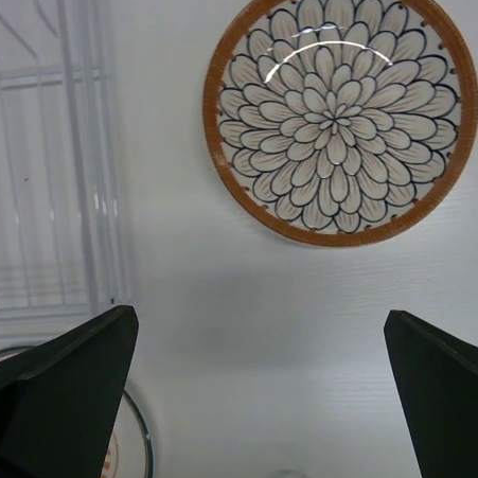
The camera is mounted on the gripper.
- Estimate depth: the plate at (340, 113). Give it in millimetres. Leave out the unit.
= 338
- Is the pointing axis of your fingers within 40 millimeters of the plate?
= Nope
